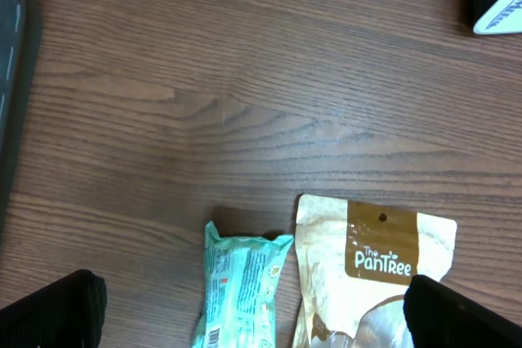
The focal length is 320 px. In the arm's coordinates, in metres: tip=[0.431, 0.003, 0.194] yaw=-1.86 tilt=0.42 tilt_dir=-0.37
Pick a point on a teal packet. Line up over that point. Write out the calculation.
Teal packet: at (243, 259)
Spot straight below the gripper: (244, 204)
Error right in the picture: about 0.000 m
Error up in the picture: about -0.042 m
Picture right, in the arm's axes = (cos(yaw), sin(yaw)) = (cos(-1.86), sin(-1.86)) = (-0.285, -0.958)
Picture up, in the arm's axes = (-sin(yaw), cos(yaw)) = (0.958, -0.285)
Move = error right * picture right + error up * picture up = 0.000 * (-0.285, -0.958) + (-0.042) * (0.958, -0.285) = (-0.040, 0.012) m
New position = tip + move = (0.431, 0.003) + (-0.040, 0.012) = (0.391, 0.015) m
Distance to move = sqrt((-0.040)^2 + 0.012^2) = 0.042 m
Lined up already (within 0.02 m)? 0.042 >= 0.02, so no
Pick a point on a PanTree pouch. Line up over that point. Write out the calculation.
PanTree pouch: at (367, 244)
Spot straight below the gripper: (244, 204)
Error right in the picture: about 0.106 m
Error up in the picture: about -0.031 m
Picture right, in the arm's axes = (cos(yaw), sin(yaw)) = (cos(-1.86), sin(-1.86)) = (-0.285, -0.958)
Picture up, in the arm's axes = (-sin(yaw), cos(yaw)) = (0.958, -0.285)
Move = error right * picture right + error up * picture up = 0.106 * (-0.285, -0.958) + (-0.031) * (0.958, -0.285) = (-0.060, -0.093) m
New position = tip + move = (0.431, 0.003) + (-0.060, -0.093) = (0.371, -0.090) m
Distance to move = sqrt((-0.060)^2 + (-0.093)^2) = 0.111 m
Lined up already (within 0.02 m)? 0.111 >= 0.02, so no
